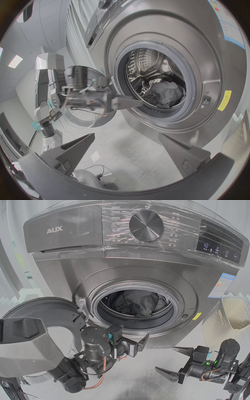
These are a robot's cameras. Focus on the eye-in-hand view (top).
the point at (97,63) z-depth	35.9 cm
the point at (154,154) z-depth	38.6 cm
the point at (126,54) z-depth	19.6 cm
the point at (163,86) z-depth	32.6 cm
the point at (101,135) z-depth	71.4 cm
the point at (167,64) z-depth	33.6 cm
